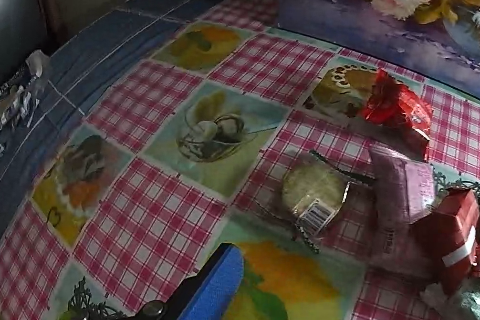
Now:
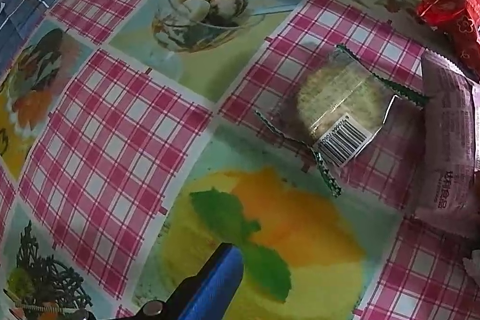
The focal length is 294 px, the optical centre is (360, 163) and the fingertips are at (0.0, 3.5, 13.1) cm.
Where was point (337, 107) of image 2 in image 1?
[310, 194]
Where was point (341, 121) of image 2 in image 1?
[313, 204]
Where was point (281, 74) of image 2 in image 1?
[272, 175]
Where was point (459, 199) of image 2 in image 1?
[401, 246]
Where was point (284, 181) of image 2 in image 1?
[278, 248]
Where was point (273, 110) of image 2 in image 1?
[268, 201]
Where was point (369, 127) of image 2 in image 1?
[333, 205]
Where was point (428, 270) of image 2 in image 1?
[392, 304]
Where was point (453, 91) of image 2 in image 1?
[390, 171]
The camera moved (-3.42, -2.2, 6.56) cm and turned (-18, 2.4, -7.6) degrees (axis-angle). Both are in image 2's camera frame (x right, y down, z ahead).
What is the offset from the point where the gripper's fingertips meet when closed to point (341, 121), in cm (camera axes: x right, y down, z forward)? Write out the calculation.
In image 1: (313, 204)
Lens distortion: small
With the camera's turn undone = (313, 204) rotated by (18, -2.4, 7.6) degrees = (301, 103)
Parallax in x = 301 − 341 = -40 px
Pixels from centre = 301 − 360 = -59 px
Depth = (focal length × move right − pixels from centre × move ahead) / parallax = (294 × (-3.42) − (-59) × 6.56) / (-40) = (-1005.48 − (-387.04)) / (-40) = -618.44 / (-40) = 15.5 cm
Right of the camera = (x − centre x) × depth / focal length = (341 − 360) × 15.5 / 294 = -1.0 cm
Down from the camera = (y − centre y) × depth / focal length = (121 − 163) × 15.5 / 294 = -2.2 cm
Offset = (right, down, depth) − fingertips = (-1.0, -2.2, 15.5) − (0.0, 3.5, 13.1) = (-1.0, -5.7, 2.4) cm
Between the fingers? no
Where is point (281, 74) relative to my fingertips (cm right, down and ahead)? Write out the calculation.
In image 1: (272, 175)
Lens distortion: small
With the camera's turn undone = (272, 175) rotated by (18, -2.4, 7.6) degrees = (260, 67)
Parallax in x = 260 − 281 = -21 px
Pixels from centre = 260 − 360 = -100 px
Depth = (focal length × move right − pixels from centre × move ahead) / parallax = (294 × (-3.42) − (-100) × 6.56) / (-21) = (-1005.48 − (-656)) / (-21) = -349.48 / (-21) = 16.6 cm
Right of the camera ≈ -4.8 cm
Down from the camera ≈ -5.4 cm
Offset = (right, down, depth) − fingertips = (-4.8, -5.4, 16.6) − (0.0, 3.5, 13.1) = (-4.8, -8.9, 3.5) cm
Between the fingers? no
